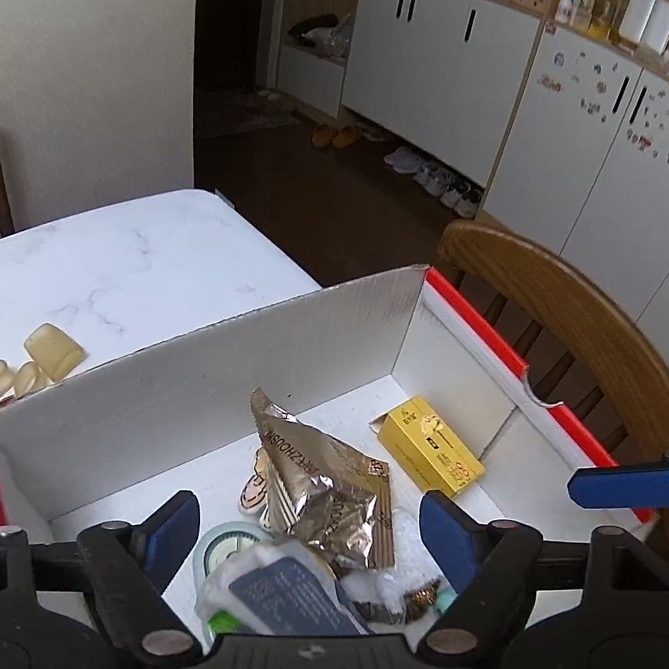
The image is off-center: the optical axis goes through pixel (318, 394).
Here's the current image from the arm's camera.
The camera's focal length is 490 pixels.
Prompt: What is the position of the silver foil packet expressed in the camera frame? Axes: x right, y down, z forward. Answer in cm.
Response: (0.9, 5.5, 23.5)

